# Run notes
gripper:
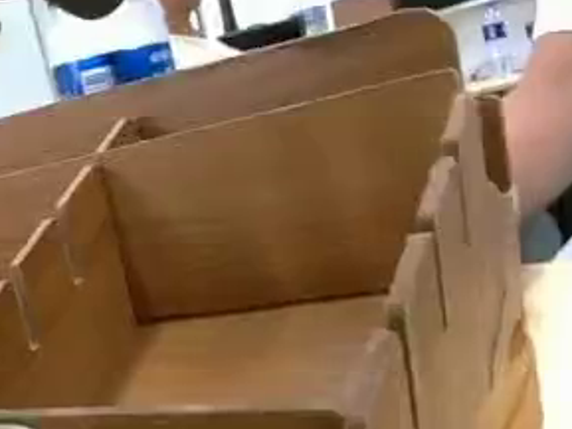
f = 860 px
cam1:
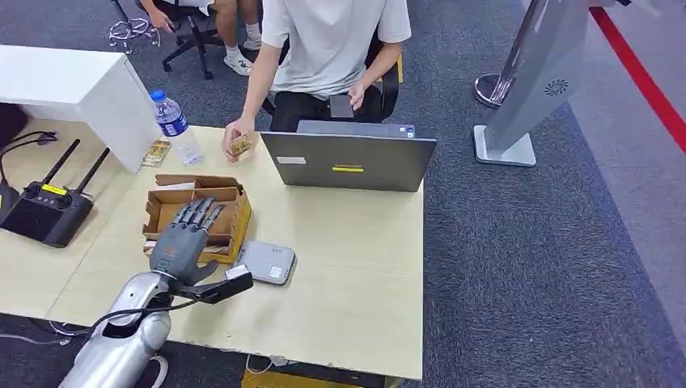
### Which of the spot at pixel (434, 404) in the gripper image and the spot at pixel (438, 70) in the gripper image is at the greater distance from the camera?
The spot at pixel (438, 70) in the gripper image.

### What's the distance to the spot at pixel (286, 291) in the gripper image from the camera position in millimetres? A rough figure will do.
Approx. 234 millimeters.

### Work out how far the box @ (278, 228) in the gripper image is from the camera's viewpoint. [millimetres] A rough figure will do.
Approx. 230 millimeters.

